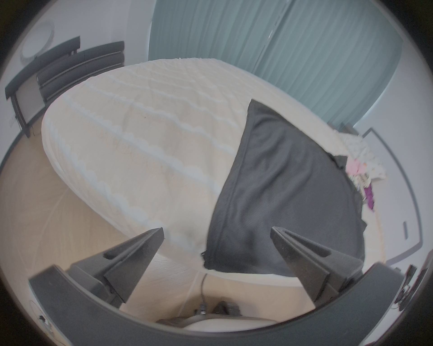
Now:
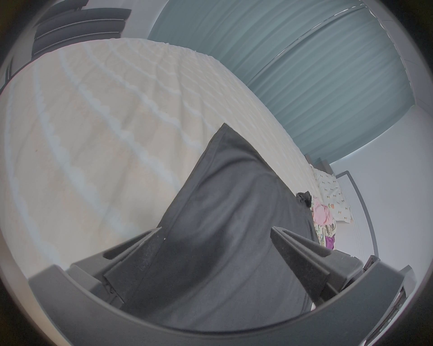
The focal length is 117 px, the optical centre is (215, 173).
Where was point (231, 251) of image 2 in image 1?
[284, 162]
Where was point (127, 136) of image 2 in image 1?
[204, 109]
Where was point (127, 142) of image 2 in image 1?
[205, 111]
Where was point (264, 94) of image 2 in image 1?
[270, 76]
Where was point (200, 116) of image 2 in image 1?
[235, 98]
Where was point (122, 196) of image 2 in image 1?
[216, 132]
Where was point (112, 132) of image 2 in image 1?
[194, 107]
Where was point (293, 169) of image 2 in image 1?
[316, 130]
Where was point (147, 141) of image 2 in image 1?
[215, 110]
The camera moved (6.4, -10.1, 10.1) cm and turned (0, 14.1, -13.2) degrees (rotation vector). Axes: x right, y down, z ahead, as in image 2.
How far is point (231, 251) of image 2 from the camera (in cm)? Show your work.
Same point in image 1: (284, 162)
Lens distortion: too large to triangulate
Estimated depth: about 14.0 cm
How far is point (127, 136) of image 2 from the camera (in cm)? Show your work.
Same point in image 1: (204, 109)
Lens distortion: too large to triangulate
Estimated depth: about 12.5 cm
